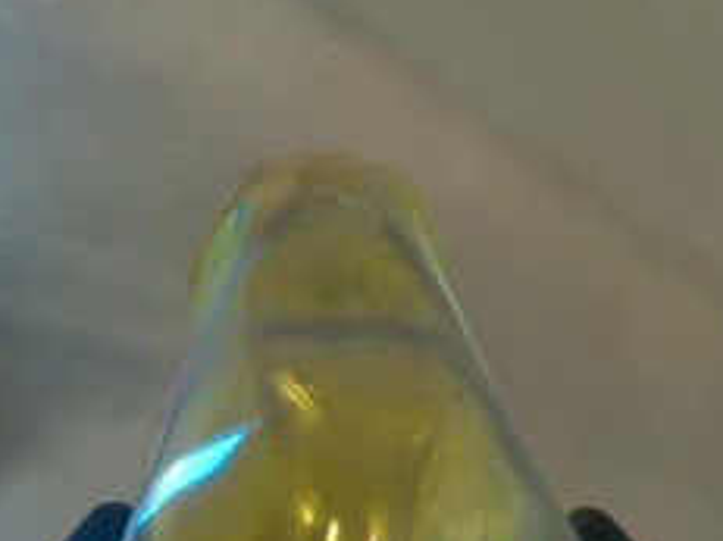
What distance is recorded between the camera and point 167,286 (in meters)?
0.314

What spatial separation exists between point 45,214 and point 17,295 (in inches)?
0.98

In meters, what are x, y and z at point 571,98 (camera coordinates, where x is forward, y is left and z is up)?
(0.436, -0.091, 0.075)

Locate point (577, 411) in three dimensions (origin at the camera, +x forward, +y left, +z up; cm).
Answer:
(45.2, -9.6, -6.1)

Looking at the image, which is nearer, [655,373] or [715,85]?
[715,85]

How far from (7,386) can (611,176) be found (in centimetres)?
31.6

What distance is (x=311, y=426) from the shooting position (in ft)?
0.280

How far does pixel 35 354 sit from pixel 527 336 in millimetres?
221

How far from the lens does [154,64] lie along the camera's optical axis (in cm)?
32.3

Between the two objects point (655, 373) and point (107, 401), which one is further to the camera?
point (655, 373)

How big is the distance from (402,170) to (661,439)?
20.5 centimetres

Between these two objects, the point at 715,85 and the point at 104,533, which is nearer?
the point at 104,533

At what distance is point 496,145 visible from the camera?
1.448 feet

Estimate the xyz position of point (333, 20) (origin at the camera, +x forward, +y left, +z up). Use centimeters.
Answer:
(38.2, 1.0, 9.6)

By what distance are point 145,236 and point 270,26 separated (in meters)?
0.097

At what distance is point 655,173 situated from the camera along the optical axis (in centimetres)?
48.6

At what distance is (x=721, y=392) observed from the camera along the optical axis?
547 mm

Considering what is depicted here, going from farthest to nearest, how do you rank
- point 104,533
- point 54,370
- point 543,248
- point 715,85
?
point 543,248, point 715,85, point 54,370, point 104,533

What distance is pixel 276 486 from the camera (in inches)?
3.20

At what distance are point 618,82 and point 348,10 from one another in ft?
0.386

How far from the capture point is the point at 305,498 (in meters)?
0.080

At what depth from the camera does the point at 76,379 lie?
28.9cm

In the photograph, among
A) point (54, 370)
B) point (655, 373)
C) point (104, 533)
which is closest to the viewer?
point (104, 533)
